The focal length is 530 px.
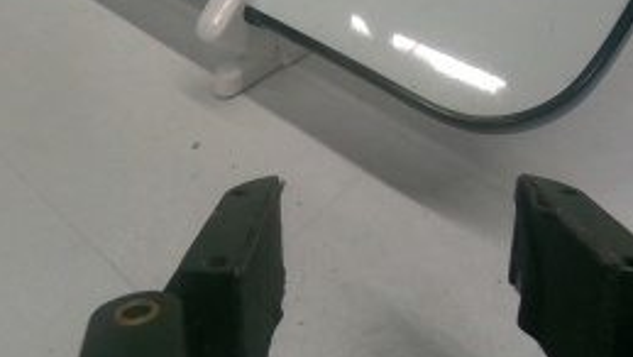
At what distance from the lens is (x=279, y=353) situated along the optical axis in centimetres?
13.1

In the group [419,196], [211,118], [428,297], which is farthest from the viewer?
[211,118]

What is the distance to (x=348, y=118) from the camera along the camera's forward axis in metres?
0.185

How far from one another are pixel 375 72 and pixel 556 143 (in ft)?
0.222

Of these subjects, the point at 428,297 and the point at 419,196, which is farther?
the point at 419,196

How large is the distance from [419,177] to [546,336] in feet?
0.276

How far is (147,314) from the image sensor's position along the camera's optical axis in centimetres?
6.7

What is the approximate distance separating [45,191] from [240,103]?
0.069 meters

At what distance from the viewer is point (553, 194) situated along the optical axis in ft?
0.289

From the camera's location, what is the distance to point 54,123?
0.628ft

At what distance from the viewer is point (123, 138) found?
18.5 centimetres

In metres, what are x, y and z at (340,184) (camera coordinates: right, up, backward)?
(0.008, -0.002, -0.165)

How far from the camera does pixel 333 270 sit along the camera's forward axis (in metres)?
0.146

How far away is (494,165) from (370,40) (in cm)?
5.6

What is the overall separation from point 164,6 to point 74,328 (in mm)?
149

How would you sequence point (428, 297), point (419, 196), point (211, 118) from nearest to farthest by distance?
point (428, 297), point (419, 196), point (211, 118)

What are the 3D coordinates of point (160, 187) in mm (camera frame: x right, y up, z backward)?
(-48, -3, -170)

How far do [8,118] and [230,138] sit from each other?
81 mm

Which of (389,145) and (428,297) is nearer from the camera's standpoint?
(428,297)

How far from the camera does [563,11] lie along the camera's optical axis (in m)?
0.129

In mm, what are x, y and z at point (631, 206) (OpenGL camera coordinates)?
(94, -8, -152)

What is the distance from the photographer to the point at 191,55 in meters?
0.213

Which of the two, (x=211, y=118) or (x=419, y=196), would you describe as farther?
(x=211, y=118)
